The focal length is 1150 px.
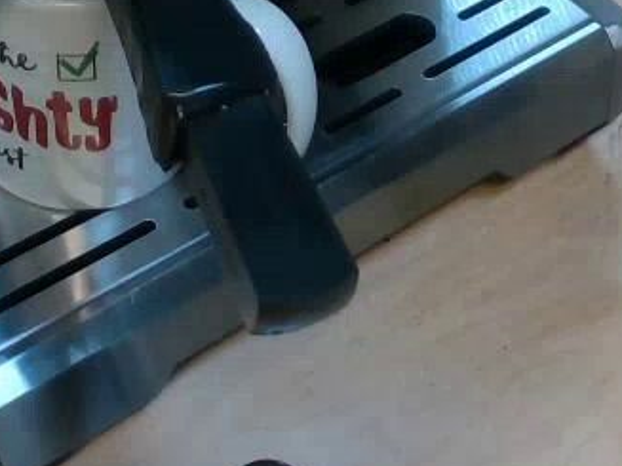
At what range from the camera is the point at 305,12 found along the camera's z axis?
0.446 meters

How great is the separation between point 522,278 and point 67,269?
179 mm

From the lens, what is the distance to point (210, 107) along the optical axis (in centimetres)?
22.4

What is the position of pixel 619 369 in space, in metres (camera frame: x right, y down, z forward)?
(0.112, 0.050, 0.430)

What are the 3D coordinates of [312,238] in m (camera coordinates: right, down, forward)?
(0.000, 0.001, 0.212)

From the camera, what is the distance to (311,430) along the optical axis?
1.317ft

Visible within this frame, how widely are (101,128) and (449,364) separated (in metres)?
0.160

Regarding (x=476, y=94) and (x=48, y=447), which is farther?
(x=476, y=94)

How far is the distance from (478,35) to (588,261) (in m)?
0.099

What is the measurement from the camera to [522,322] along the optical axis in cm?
43.7

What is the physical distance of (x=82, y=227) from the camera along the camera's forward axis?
372mm

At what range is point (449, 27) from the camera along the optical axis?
0.448 metres

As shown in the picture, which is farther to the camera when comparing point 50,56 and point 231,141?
point 50,56

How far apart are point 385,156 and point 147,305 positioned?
4.07 inches

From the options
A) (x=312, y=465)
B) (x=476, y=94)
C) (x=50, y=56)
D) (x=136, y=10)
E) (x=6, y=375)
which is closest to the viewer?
(x=136, y=10)

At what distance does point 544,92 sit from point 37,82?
0.206 m

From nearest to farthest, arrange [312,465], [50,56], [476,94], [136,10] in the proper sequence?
[136,10] → [50,56] → [312,465] → [476,94]

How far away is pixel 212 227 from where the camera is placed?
0.728ft

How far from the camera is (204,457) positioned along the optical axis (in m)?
0.391

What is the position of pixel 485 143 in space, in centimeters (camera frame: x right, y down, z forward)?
(6.6, -3.4, 43.9)

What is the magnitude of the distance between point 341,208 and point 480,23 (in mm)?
105

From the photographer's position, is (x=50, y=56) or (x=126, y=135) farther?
(x=126, y=135)

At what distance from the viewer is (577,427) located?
1.359 ft
